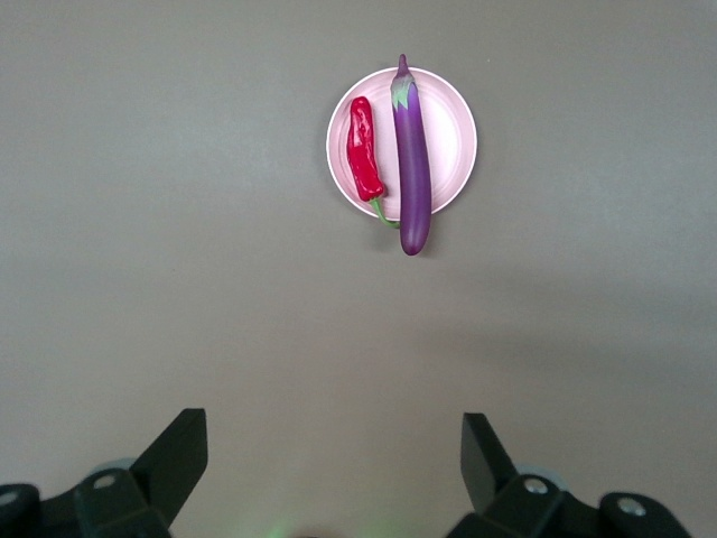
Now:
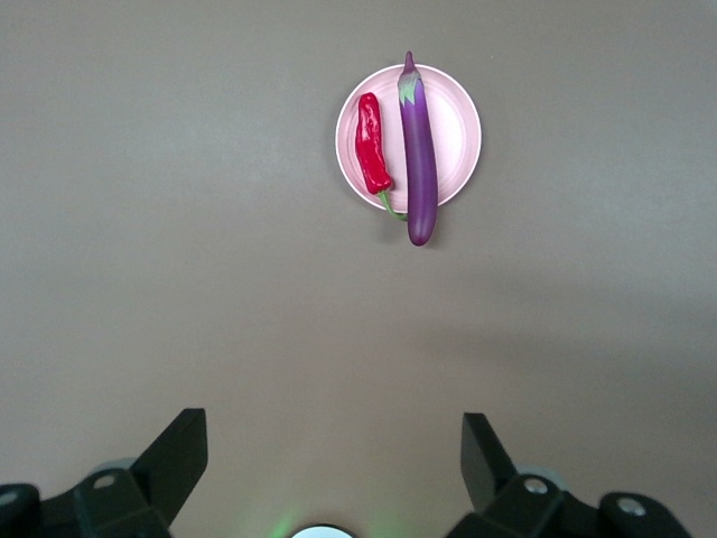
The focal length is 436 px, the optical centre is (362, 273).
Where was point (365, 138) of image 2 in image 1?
[357, 143]
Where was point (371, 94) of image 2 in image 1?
[363, 98]
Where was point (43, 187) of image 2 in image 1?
[27, 192]
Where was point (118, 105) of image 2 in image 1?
[104, 108]
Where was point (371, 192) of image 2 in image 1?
[363, 199]
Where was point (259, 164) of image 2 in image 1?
[248, 169]
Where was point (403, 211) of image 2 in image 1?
[396, 218]
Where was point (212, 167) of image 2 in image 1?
[200, 172]
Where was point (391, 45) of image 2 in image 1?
[384, 47]
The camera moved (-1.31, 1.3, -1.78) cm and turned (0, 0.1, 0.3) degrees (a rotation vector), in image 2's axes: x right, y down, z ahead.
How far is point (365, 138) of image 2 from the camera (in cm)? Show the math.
In image 1: (357, 143)
Lens distortion: small
Corrected for the turn = (357, 143) rotated by (0, -0.1, -0.3) degrees = (356, 143)
Shift in x = 356 - 365 = -9 px, too small to triangulate
Depth ≈ 58.8 cm
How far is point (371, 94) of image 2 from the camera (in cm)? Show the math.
In image 1: (363, 98)
Lens distortion: small
Corrected for the turn = (363, 98) rotated by (0, -0.1, -0.3) degrees = (361, 98)
Shift in x = 361 - 371 = -10 px
Pixels from centre = 361 - 362 = -1 px
Depth = (focal length · move right - pixels from centre · move ahead) / shift = (436 · (-1.31) - (-1) · (-1.78)) / (-10) = (-571.16 - 1.78) / (-10) = -572.94 / (-10) = 57.3 cm
